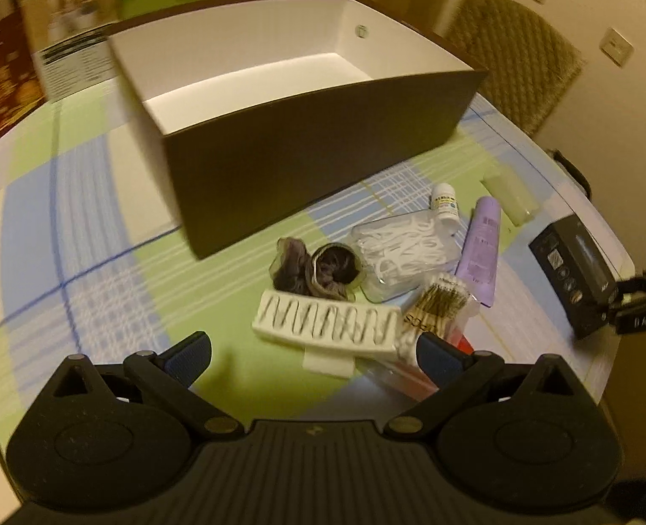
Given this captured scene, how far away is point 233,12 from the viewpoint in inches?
11.32

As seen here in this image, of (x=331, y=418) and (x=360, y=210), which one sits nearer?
(x=331, y=418)

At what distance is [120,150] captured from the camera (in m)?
0.289

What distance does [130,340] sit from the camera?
204 mm

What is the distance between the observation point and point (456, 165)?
37.5 centimetres

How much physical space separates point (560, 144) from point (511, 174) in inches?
26.74

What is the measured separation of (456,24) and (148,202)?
1.069 metres

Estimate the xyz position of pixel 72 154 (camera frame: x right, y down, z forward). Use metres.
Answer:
(-0.303, -0.131, 0.274)

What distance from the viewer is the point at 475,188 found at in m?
0.360

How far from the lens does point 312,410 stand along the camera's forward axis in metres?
0.208

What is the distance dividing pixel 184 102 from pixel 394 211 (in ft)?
0.951

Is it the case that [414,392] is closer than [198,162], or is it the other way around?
[198,162]

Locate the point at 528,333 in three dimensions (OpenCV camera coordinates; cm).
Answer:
(20.8, 7.2, 26.4)

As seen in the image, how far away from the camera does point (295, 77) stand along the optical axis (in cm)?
40.5

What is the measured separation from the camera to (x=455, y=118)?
0.324 m

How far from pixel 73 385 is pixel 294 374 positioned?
0.167 m

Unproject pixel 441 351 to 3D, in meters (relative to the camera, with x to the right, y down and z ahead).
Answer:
(0.045, 0.033, 0.109)

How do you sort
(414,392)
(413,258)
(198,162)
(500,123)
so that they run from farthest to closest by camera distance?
(500,123), (413,258), (414,392), (198,162)

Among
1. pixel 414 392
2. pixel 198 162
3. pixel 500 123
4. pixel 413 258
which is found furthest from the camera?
pixel 500 123

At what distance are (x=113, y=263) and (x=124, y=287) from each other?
0.028 m

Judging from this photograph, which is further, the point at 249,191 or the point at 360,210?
the point at 360,210

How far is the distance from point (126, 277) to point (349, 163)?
0.708ft

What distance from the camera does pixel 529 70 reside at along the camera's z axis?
2.193 feet
